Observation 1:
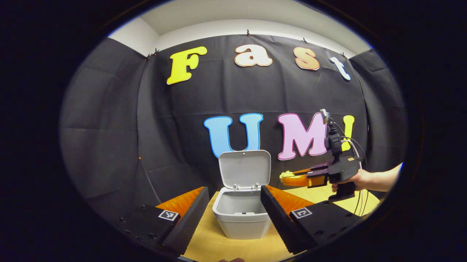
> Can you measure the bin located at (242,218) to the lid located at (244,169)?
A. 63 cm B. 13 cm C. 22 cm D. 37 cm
C.
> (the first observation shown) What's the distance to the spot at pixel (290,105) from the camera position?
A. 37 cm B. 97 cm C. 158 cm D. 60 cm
D.
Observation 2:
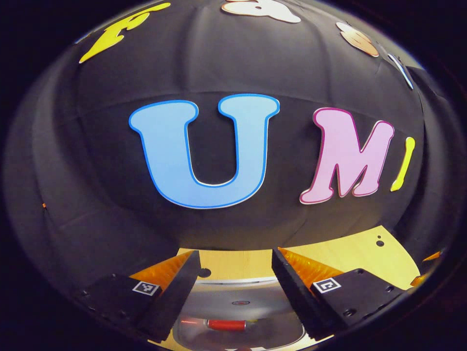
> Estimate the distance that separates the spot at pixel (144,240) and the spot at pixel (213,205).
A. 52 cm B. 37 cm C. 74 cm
B.
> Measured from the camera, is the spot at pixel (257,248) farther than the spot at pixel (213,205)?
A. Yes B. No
A.
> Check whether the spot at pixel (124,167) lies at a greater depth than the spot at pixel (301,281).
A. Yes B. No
A.
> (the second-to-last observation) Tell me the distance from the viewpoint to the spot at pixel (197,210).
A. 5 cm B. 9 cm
B.
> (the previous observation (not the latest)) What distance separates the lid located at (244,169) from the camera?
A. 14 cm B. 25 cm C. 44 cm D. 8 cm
C.
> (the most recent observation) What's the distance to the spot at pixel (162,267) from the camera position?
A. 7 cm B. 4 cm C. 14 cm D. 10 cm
D.
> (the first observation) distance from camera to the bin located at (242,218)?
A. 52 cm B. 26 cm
B.
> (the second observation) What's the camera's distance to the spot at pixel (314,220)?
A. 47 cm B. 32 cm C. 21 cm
A.
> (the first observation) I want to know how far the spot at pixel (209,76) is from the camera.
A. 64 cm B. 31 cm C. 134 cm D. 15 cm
A.
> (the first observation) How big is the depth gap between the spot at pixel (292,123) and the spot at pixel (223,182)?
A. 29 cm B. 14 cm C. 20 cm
B.
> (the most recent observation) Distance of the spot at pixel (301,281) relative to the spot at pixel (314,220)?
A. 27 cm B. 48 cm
B.
